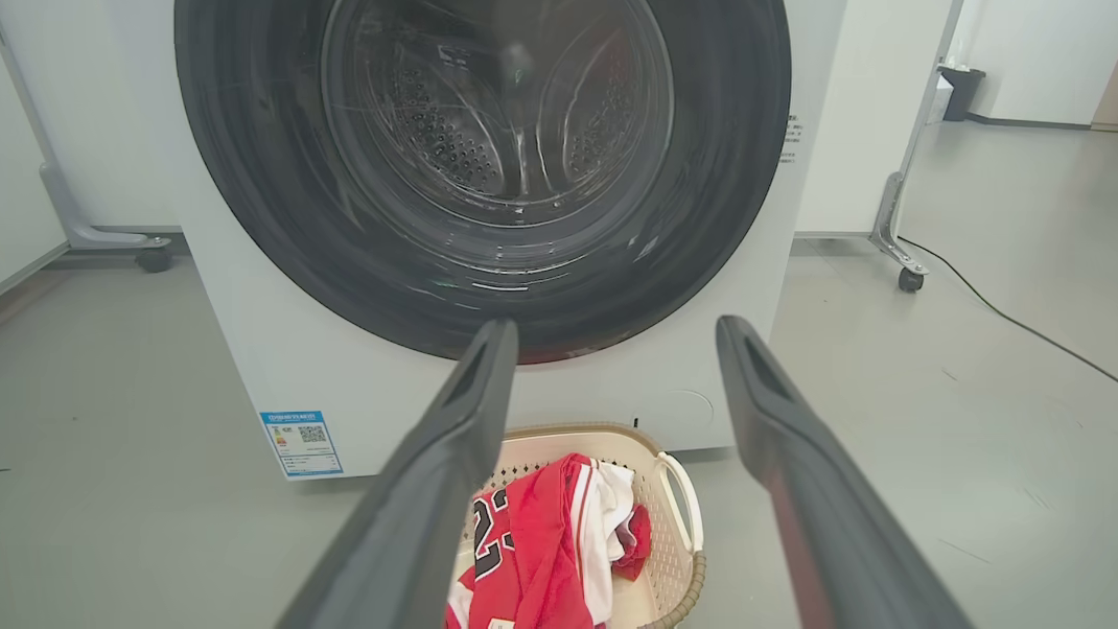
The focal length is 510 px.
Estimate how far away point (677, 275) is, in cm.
45.7
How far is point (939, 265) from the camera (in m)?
1.28
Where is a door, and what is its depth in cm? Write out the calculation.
Position in the image: (252, 137)
Opposite edges: (189, 120), (784, 120)
Size in the image = 784 − 189 = 595 px
Actual size ≈ 42.4 cm
Depth = focal length × actual size / size in the image = 510 × 42.4 / 595 = 36.3 cm
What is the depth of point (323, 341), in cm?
48.8
